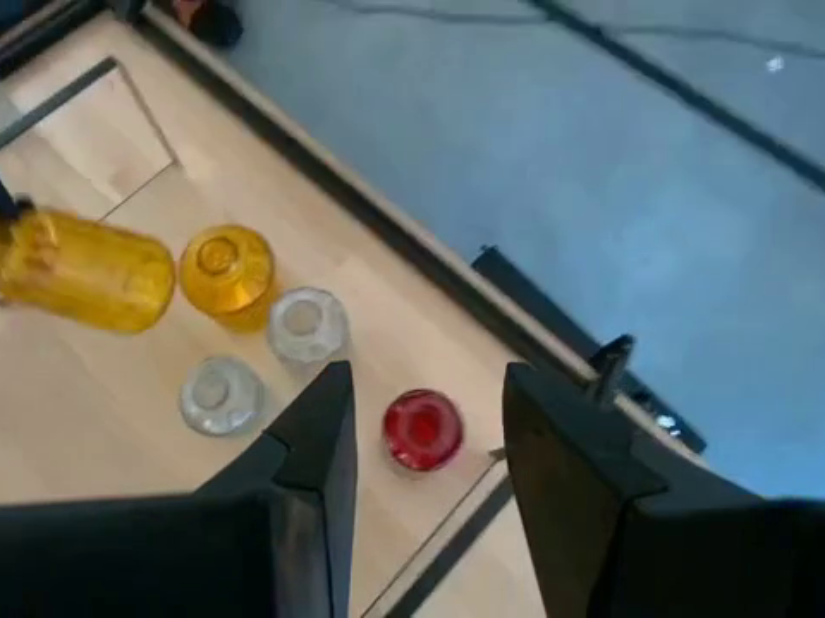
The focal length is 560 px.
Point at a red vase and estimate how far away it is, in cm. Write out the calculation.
Location: (421, 430)
Endpoints: (423, 388), (423, 471)
Apparent size = 471 - 388 = 83 px
Physical size: about 4.9 cm
Distance from the camera = focal length * physical size / apparent size = 560 * 4.9 / 83 = 33.1 cm
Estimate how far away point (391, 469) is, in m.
0.452
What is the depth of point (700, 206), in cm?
152.1
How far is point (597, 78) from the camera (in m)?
1.662
